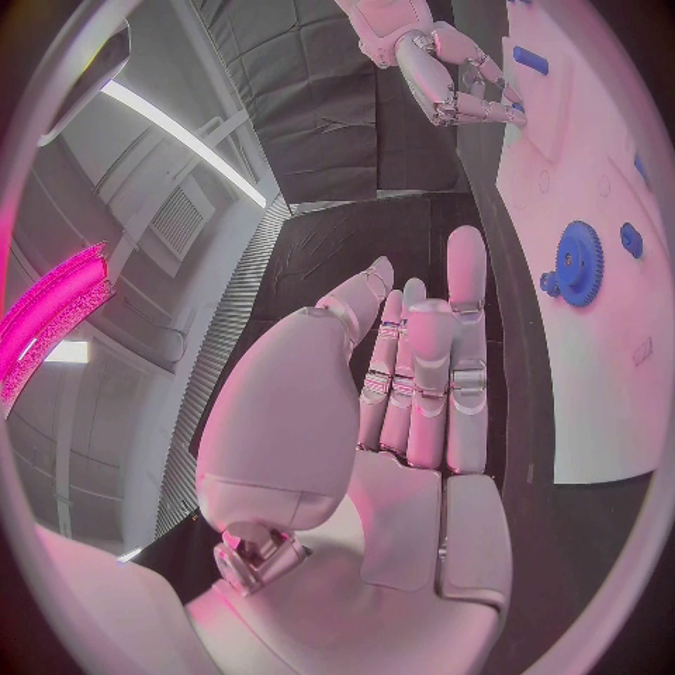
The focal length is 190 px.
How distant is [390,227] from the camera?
0.988 m

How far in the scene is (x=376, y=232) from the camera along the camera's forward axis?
1005mm

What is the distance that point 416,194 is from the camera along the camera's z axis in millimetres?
1024

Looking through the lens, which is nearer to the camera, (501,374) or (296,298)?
(501,374)

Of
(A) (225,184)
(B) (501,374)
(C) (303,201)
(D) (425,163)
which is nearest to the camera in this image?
(B) (501,374)

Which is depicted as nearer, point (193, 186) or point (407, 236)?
point (407, 236)

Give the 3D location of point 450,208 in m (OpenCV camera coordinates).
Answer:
(0.638, -0.611, 0.909)

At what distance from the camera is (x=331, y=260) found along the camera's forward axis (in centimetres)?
103.8

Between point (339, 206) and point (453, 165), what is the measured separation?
784 mm

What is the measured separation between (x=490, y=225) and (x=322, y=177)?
1.113 m

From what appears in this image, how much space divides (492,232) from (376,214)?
33.84 inches

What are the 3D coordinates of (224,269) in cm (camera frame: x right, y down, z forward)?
(-114.1, -55.4, 162.5)

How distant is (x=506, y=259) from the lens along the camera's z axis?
268mm

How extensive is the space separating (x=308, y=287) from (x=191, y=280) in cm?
155.0

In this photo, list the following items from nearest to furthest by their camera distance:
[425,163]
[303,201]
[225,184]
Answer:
[425,163]
[303,201]
[225,184]

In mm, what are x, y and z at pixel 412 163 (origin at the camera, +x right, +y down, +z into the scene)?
(439, -862, 936)

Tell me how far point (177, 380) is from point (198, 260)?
3.446 feet

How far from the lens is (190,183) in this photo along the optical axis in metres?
1.374

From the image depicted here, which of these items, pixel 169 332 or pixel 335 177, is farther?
pixel 169 332

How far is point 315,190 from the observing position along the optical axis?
3.893 feet

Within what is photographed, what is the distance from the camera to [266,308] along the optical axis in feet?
3.577

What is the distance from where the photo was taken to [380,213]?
3.461 ft

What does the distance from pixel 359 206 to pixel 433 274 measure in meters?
0.661
